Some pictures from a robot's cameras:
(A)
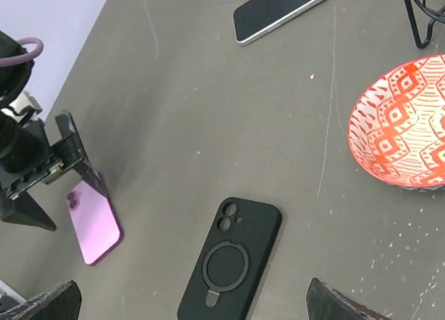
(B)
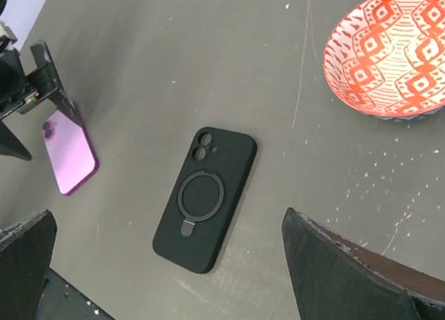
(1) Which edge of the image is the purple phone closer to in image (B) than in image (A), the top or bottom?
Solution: top
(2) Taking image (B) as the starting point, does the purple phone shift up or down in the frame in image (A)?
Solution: down
